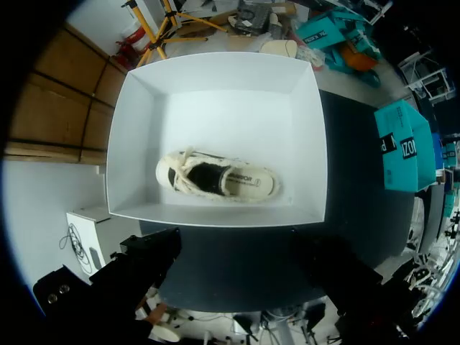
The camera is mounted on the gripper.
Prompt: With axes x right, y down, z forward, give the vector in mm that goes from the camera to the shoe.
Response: (-85, -10, 279)

